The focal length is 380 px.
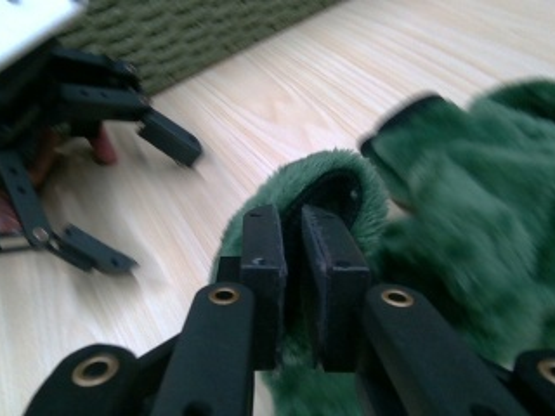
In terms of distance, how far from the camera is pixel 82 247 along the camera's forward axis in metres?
0.18

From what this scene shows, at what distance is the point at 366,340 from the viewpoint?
0.07 metres

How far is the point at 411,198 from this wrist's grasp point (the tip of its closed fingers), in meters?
0.08

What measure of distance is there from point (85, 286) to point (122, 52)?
170 millimetres

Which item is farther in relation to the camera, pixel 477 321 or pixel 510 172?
pixel 510 172

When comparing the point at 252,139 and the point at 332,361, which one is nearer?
the point at 332,361

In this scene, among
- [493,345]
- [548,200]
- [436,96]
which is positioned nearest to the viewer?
[493,345]

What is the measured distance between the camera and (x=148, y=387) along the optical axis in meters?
0.06

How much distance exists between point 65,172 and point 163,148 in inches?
3.50

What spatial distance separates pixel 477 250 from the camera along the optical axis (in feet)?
0.46

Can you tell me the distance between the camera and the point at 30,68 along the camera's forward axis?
175mm

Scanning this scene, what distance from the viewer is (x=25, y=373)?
17.9 cm

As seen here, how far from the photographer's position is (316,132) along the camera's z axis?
0.25 m

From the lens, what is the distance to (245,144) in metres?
0.25

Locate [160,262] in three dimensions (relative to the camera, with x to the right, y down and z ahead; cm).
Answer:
(-6.6, 3.1, 20.8)

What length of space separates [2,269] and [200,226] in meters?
0.13

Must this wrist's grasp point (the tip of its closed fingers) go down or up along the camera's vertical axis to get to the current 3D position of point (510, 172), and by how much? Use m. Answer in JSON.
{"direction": "up", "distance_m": 0.022}

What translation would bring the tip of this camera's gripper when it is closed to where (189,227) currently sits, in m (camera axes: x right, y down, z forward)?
(-0.052, 0.003, 0.106)

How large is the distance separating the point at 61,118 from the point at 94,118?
0.069ft

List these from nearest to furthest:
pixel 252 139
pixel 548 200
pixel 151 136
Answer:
pixel 548 200 < pixel 151 136 < pixel 252 139

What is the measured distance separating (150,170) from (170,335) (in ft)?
0.39

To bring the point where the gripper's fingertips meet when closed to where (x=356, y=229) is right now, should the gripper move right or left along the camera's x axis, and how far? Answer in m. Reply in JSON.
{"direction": "right", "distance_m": 0.024}

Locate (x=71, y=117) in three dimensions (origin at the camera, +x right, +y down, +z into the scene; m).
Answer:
(-0.115, -0.051, 0.201)

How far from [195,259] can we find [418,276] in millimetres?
115

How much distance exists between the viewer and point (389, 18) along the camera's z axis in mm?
316

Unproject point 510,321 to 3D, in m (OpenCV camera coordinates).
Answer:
(0.078, 0.038, 0.132)

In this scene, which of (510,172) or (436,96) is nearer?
(510,172)
